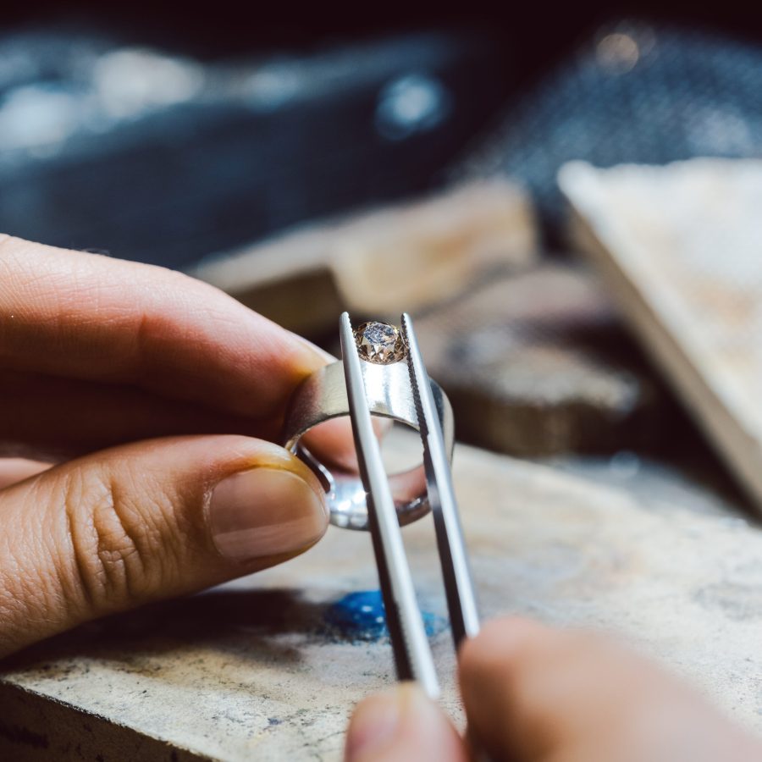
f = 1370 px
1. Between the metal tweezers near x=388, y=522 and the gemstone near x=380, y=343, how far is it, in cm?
3.6 centimetres
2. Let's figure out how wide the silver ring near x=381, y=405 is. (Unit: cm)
2.3 centimetres
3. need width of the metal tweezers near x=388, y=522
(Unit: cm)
1.0 centimetres
